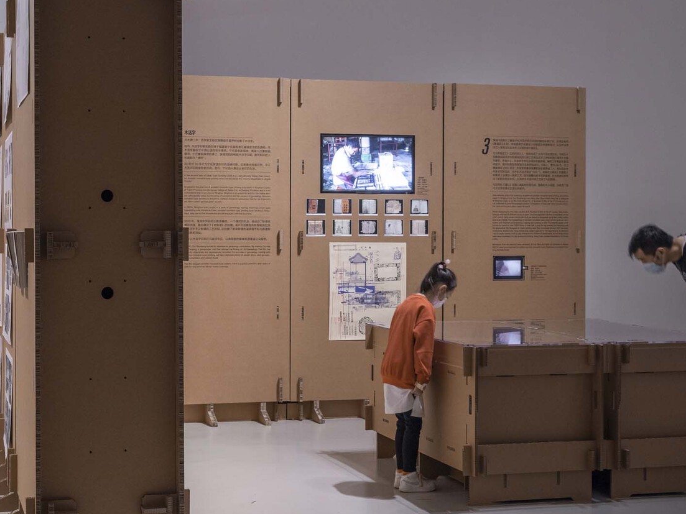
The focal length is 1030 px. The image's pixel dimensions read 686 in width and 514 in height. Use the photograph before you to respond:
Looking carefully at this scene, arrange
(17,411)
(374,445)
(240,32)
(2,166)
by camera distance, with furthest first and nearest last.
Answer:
(240,32) → (374,445) → (2,166) → (17,411)

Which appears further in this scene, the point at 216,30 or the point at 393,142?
the point at 216,30

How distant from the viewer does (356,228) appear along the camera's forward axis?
850cm

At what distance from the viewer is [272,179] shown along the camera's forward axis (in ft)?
27.1

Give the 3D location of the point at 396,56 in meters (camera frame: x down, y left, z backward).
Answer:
(-2.58, -0.68, -13.18)

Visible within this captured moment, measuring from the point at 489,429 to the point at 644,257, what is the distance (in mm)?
1676

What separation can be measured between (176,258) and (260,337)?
12.3ft

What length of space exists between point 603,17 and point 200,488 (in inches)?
336

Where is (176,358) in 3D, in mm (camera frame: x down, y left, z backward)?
(456, 751, -4588)

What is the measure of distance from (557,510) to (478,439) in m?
0.59

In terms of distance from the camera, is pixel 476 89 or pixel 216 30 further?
pixel 216 30

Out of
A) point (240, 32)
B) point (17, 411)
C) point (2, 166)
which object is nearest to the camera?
point (17, 411)

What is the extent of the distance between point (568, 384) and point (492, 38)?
7764mm

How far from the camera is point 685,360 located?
5961 millimetres

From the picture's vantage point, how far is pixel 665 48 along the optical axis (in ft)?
39.9

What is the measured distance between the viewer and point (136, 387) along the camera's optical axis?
454 centimetres

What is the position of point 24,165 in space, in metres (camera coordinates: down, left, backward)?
(-0.43, 1.49, -4.72)

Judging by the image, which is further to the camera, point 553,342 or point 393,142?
point 393,142

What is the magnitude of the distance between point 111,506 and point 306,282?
13.3 ft

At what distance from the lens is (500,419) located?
569 cm

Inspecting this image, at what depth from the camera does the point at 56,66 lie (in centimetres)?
443

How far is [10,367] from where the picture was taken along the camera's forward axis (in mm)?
5424

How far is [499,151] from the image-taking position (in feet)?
28.9
